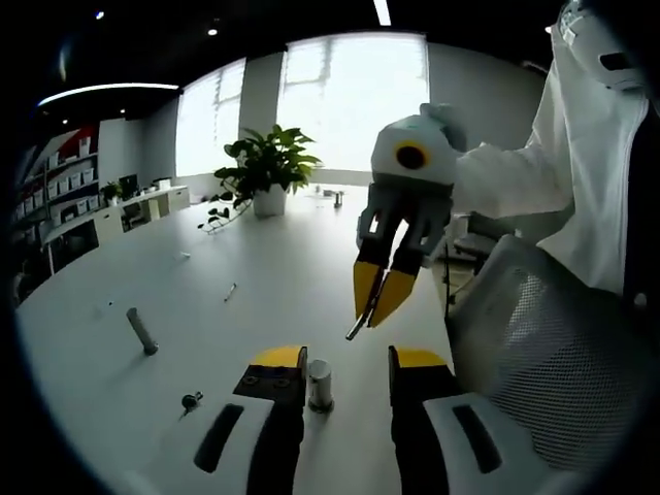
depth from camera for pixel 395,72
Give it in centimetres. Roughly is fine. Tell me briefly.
The distance from the camera to pixel 395,72 is 173cm.
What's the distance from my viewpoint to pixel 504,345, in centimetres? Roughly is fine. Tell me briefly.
Relative to the camera, pixel 504,345 sits at a depth of 19cm.
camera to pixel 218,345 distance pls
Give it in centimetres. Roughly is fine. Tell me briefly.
The estimated depth of pixel 218,345 from the camera is 23cm.
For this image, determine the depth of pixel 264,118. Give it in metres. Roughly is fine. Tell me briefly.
In camera coordinates, pixel 264,118 has a depth of 2.24m.
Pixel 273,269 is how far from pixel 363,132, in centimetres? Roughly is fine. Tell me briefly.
The Euclidean distance from pixel 363,132 to pixel 273,269 measures 216cm.
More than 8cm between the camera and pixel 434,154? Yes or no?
yes
